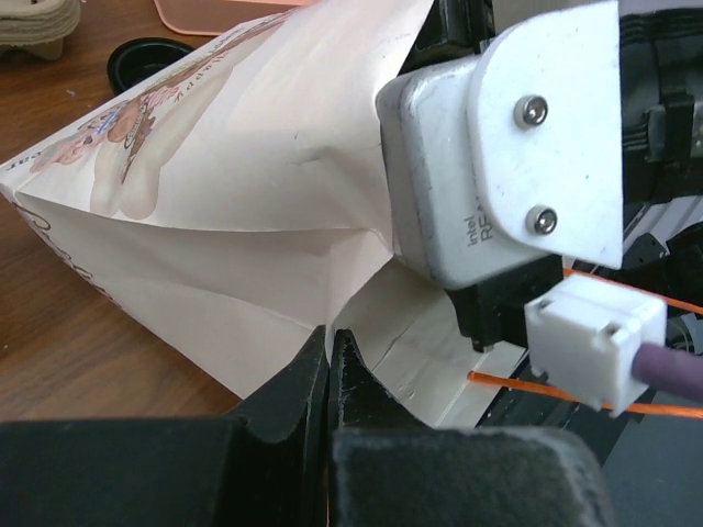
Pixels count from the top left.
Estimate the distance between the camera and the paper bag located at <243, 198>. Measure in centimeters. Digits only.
12.7

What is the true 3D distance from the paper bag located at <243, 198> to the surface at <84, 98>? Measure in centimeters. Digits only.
32.3

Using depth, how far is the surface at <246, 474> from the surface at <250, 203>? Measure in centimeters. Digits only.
9.6

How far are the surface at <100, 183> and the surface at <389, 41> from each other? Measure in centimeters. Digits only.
13.1

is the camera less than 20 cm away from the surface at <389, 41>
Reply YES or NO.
YES

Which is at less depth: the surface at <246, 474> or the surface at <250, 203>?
surface at <246, 474>

